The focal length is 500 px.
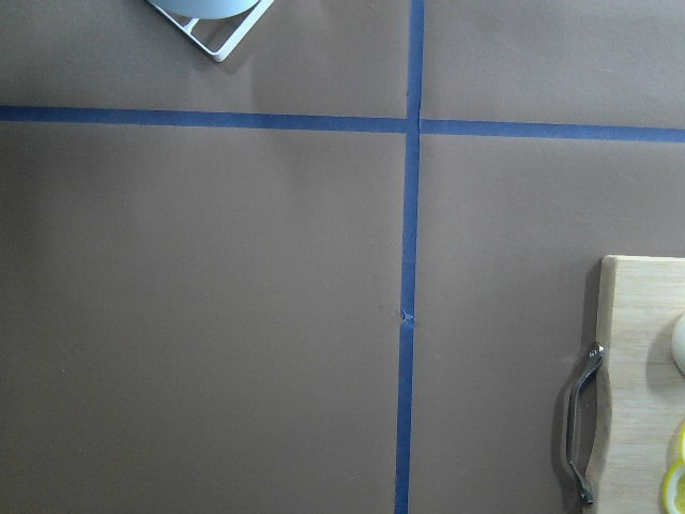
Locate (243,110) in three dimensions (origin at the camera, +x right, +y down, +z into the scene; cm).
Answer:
(-6.7, -10.0, 33.6)

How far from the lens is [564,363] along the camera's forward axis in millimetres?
357

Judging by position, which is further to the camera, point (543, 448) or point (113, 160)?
point (543, 448)

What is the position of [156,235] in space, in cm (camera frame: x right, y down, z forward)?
(-12.6, -1.7, 33.8)

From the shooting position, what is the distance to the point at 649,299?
1.120 feet

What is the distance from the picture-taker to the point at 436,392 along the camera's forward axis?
1.160 feet

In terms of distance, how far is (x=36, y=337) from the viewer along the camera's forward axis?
1.107 feet

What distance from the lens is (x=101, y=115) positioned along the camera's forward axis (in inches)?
13.04

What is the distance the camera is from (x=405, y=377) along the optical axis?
352 millimetres

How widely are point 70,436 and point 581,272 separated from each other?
1.231 feet

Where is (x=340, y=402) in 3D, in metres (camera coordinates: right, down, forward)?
(-0.001, 0.100, 0.351)

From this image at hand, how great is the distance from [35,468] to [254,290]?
19.5cm

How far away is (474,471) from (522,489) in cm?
3.9

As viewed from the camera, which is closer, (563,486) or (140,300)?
(140,300)

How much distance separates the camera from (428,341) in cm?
35.1

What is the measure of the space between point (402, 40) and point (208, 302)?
0.731 feet

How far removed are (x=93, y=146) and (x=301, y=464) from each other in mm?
260

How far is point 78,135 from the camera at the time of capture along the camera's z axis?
1.087 feet

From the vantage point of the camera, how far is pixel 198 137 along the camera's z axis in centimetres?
33.5

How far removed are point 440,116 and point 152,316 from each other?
0.789 ft

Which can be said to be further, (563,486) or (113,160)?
(563,486)
